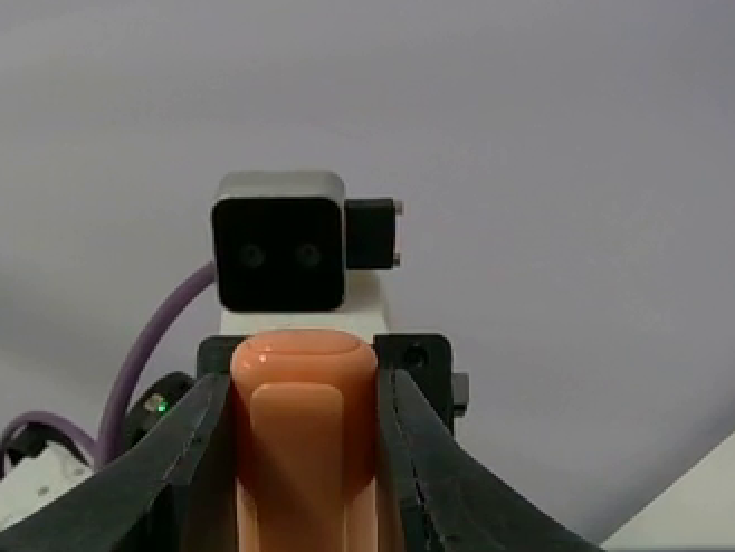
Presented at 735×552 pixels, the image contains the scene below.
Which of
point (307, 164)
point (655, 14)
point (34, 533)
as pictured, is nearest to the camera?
point (34, 533)

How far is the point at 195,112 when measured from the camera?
0.723m

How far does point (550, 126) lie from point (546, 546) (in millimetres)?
650

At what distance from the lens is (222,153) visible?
73.0 cm

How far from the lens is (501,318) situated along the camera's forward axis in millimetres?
746

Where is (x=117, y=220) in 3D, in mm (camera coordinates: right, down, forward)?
(-216, -48, 756)

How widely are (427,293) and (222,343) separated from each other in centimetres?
50.1

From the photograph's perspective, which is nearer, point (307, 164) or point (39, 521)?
point (39, 521)

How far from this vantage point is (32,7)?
71.2 cm

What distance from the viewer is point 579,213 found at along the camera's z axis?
2.347 feet

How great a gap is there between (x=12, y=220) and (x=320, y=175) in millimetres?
569

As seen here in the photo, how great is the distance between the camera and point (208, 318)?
76.6 cm

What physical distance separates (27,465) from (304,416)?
16.22 inches

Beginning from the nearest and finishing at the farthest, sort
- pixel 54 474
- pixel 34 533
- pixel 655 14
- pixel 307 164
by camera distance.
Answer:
1. pixel 34 533
2. pixel 54 474
3. pixel 655 14
4. pixel 307 164

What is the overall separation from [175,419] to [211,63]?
62.9cm

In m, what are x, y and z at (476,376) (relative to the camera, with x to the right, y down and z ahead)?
(0.093, 0.086, 0.764)

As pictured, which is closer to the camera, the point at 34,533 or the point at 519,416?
the point at 34,533

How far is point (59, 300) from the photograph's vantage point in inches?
30.79

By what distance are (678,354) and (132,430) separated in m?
0.537

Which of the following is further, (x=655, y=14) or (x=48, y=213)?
(x=48, y=213)

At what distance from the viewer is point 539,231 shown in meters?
0.722

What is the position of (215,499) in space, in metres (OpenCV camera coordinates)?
(-0.019, 0.028, 0.111)

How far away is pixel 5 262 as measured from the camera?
2.550 ft
